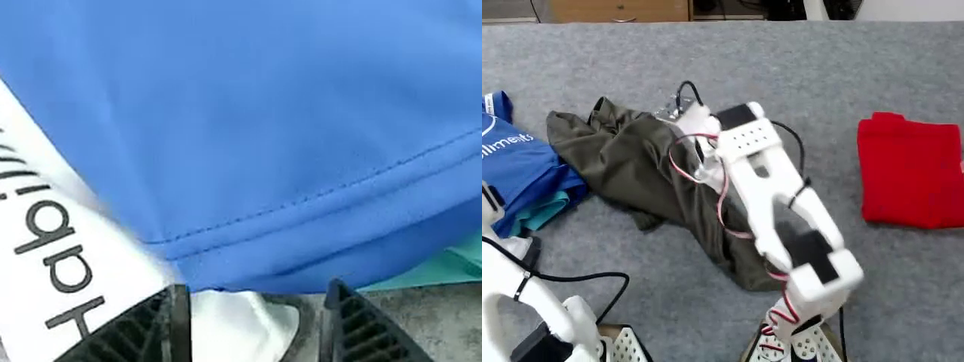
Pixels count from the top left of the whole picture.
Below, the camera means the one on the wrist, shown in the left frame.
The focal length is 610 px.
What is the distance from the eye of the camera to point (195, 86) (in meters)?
0.153

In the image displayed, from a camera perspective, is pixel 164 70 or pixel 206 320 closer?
pixel 164 70

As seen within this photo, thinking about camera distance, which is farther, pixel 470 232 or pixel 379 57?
pixel 470 232

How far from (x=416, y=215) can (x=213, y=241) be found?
5.1 cm

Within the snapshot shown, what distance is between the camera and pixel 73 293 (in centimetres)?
17.0

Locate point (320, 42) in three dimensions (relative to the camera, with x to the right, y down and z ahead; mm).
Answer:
(19, -33, 151)

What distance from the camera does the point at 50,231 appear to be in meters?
0.171

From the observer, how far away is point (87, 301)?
0.171 meters

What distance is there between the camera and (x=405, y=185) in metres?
0.155

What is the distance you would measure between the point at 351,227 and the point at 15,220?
9.1 cm

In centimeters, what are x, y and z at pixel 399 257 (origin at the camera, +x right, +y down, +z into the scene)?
(4.3, 2.1, 17.0)

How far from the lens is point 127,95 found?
15.7cm

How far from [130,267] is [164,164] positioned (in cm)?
4.0

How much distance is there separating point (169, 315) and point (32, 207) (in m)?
0.068

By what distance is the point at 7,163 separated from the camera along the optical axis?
0.173 meters

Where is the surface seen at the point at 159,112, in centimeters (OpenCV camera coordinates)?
(-2.1, -1.7, 15.5)

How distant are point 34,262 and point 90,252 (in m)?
0.016

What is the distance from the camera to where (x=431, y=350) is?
0.716 ft

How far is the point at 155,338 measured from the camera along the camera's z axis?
11.4 cm

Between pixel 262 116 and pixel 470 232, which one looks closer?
pixel 262 116

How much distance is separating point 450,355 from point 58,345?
135mm
